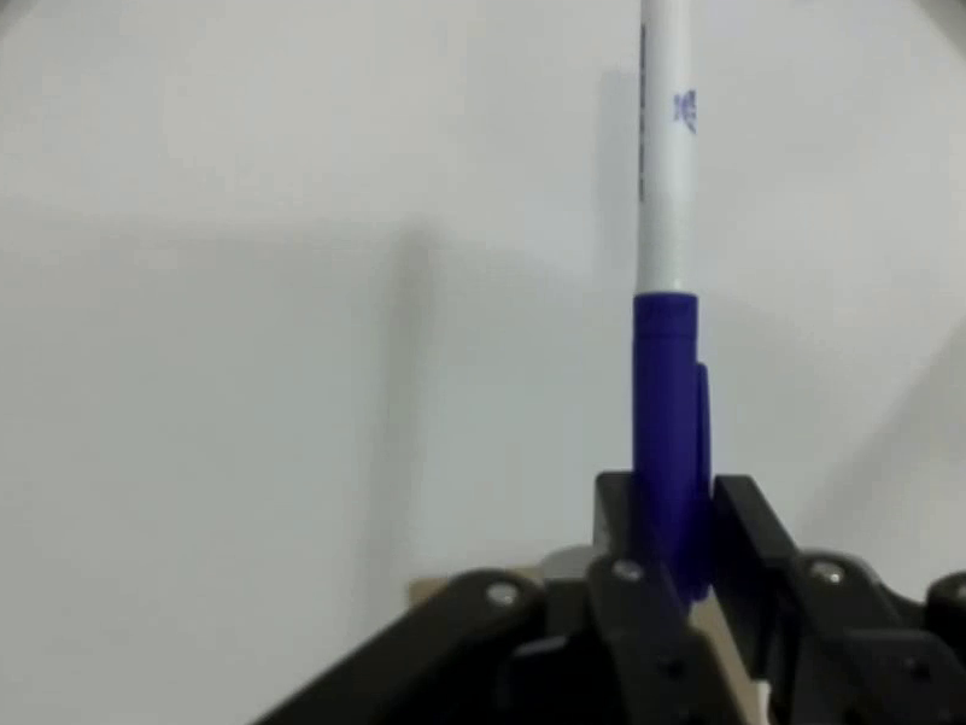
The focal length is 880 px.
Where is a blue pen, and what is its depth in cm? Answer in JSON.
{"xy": [668, 370], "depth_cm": 16.2}
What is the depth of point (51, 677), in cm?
23.8
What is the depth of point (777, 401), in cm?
26.8
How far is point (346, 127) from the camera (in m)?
0.231
